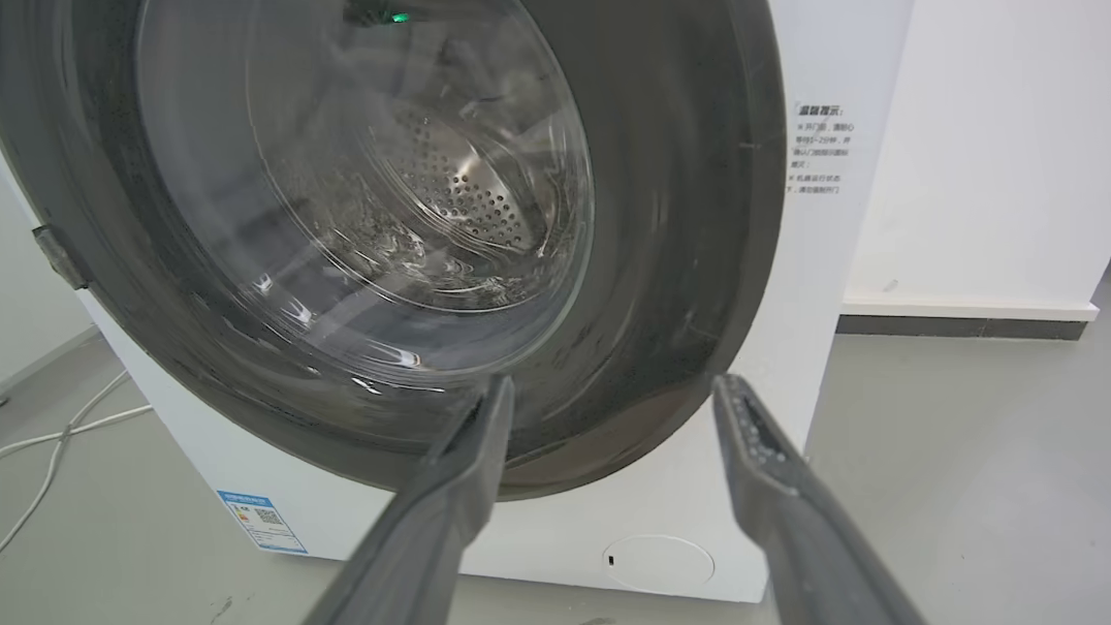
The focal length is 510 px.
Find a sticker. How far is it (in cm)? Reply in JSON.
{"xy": [820, 124], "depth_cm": 26.3}
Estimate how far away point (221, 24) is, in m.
0.302
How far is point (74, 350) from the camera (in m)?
1.163
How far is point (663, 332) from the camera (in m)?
0.298
